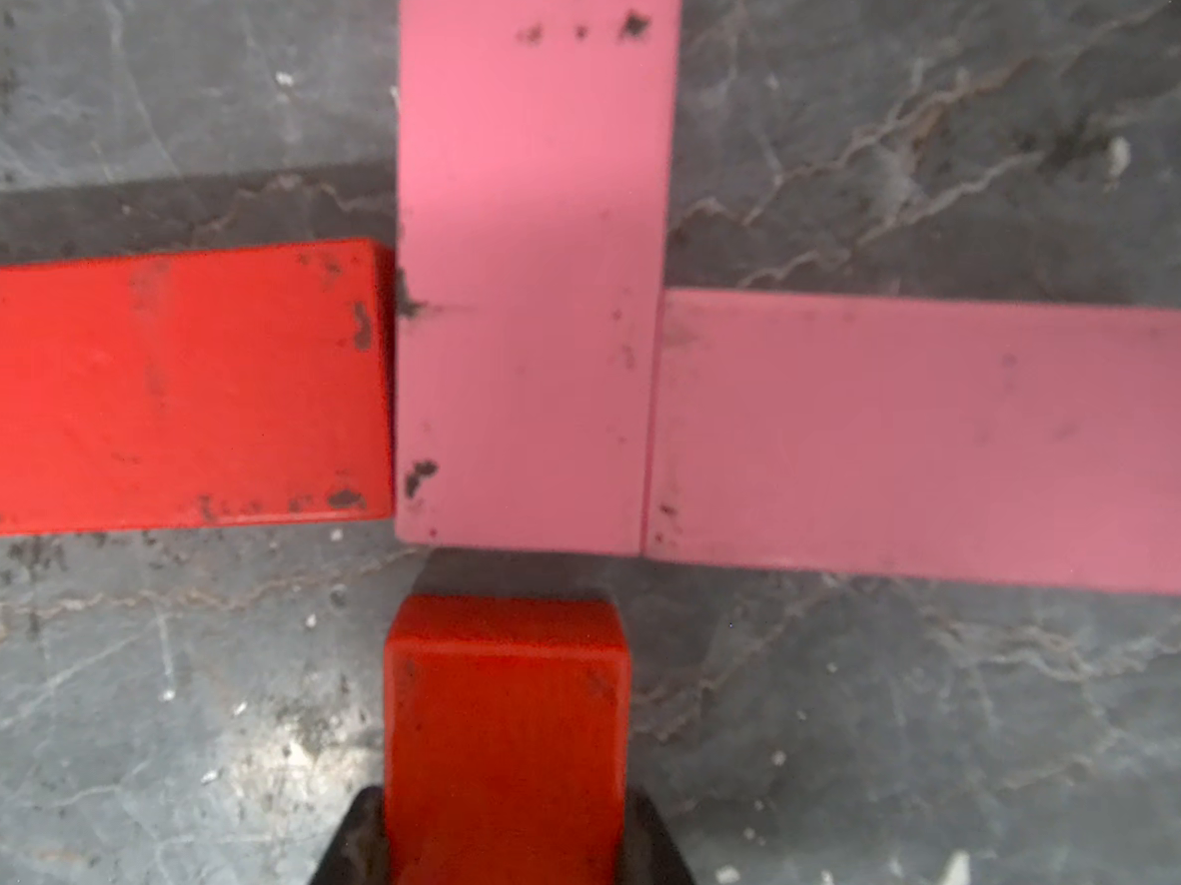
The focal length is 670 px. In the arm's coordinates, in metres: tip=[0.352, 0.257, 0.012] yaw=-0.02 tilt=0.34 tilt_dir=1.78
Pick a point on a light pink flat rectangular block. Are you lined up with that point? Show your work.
Light pink flat rectangular block: at (532, 253)
Where the gripper would land: (511, 821)
Error right in the image: about 0.003 m
Error up in the image: about 0.072 m
Image right, in the arm's axes = (cos(yaw), sin(yaw)) = (cos(-0.02), sin(-0.02)) = (1.000, -0.020)
Image up, in the arm's axes = (-sin(yaw), cos(yaw)) = (0.020, 1.000)
Move = error right * image right + error up * image up = 0.003 * (1.000, -0.020) + 0.072 * (0.020, 1.000) = (0.004, 0.072) m
Target = tip + move = (0.352, 0.257) + (0.004, 0.072) = (0.356, 0.329) m
Length of the move = sqrt(0.004^2 + 0.072^2) = 0.072 m
Lined up (within 0.02 m)? 0.072 >= 0.02, so no
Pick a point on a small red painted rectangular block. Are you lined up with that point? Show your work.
Small red painted rectangular block: at (501, 748)
Where the gripper would land: (511, 821)
Error right in the image: about 0.000 m
Error up in the image: about 0.018 m
Image right, in the arm's axes = (cos(yaw), sin(yaw)) = (cos(-0.02), sin(-0.02)) = (1.000, -0.020)
Image up, in the arm's axes = (-sin(yaw), cos(yaw)) = (0.020, 1.000)
Move = error right * image right + error up * image up = 0.000 * (1.000, -0.020) + 0.018 * (0.020, 1.000) = (0.000, 0.018) m
Target = tip + move = (0.352, 0.257) + (0.000, 0.018) = (0.352, 0.275) m
Length of the move = sqrt(0.000^2 + 0.018^2) = 0.018 m
Lined up (within 0.02 m)? 0.018 < 0.02, so yes
